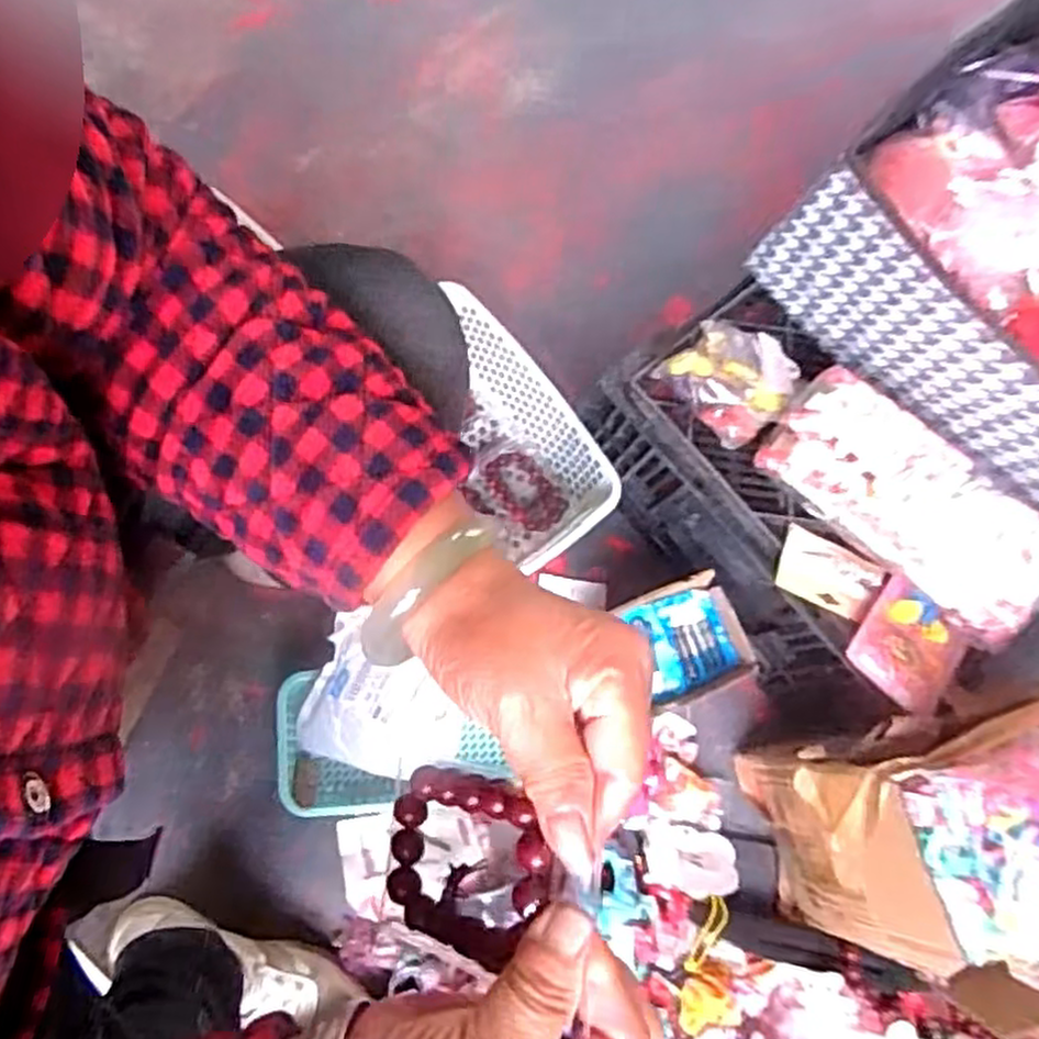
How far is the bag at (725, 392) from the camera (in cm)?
67.2
